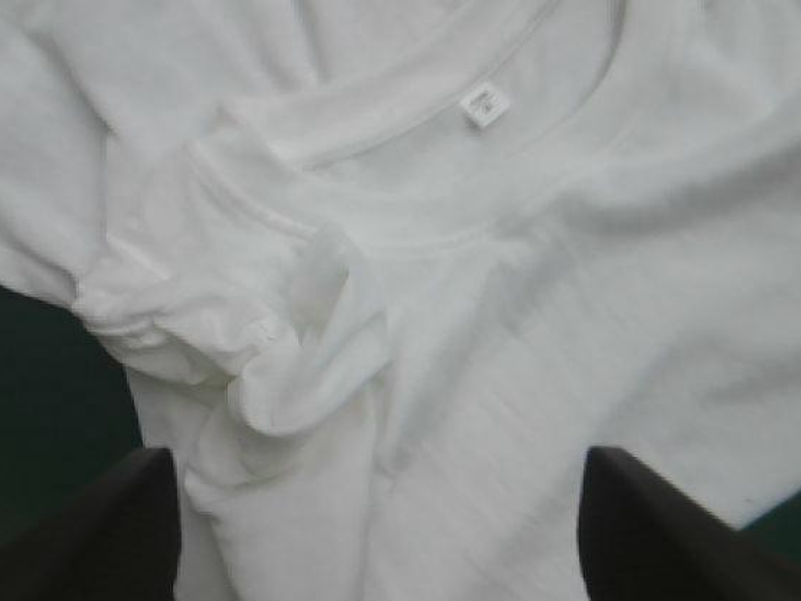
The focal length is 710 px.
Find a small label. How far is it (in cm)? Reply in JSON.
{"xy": [486, 101], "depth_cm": 26.9}
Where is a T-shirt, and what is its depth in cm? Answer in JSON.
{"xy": [476, 255], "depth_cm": 26.8}
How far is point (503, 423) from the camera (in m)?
0.270
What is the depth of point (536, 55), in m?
0.273
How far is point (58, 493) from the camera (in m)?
0.249
